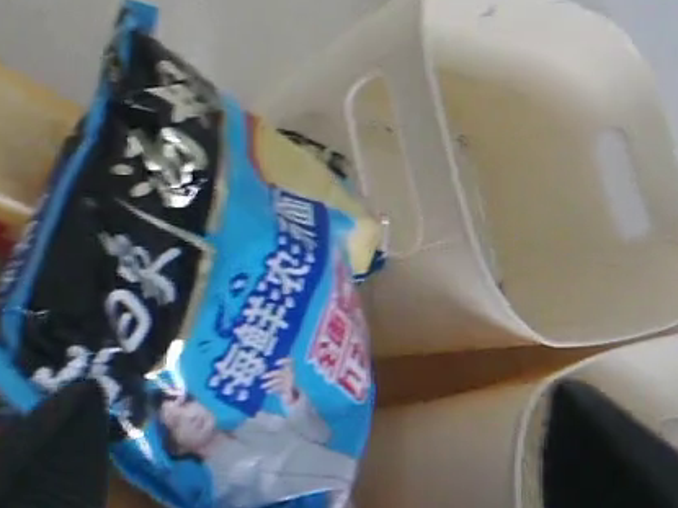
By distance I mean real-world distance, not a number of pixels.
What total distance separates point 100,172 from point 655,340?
30.7 centimetres

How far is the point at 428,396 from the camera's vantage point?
1.302 feet

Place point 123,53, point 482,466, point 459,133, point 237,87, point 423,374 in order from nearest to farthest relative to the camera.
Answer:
1. point 123,53
2. point 482,466
3. point 423,374
4. point 237,87
5. point 459,133

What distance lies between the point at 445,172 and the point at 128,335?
15.2 centimetres

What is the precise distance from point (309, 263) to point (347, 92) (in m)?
0.12

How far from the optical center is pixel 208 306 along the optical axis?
0.24 meters

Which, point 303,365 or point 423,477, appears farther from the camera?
point 423,477

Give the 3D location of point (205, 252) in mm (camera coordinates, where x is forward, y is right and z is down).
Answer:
(242, -40, -1)

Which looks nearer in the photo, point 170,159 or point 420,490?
point 170,159

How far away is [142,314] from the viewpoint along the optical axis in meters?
0.23

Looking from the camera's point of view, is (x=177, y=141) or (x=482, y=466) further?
(x=482, y=466)

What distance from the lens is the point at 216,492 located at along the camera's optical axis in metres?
0.24

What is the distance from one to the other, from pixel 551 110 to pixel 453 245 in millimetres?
247

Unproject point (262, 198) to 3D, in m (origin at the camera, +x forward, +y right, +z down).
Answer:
(0.262, -0.025, -0.018)

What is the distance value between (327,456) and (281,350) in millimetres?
37

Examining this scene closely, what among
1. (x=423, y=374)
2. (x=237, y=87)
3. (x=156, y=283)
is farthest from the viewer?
(x=237, y=87)

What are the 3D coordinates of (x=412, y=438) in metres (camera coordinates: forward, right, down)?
(0.341, 0.031, 0.077)

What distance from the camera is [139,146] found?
0.25m

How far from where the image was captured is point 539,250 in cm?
56.2

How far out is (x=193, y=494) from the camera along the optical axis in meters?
0.24

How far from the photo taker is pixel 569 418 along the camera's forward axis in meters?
0.11

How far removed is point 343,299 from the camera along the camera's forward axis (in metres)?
0.27

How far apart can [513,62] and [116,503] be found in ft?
1.18
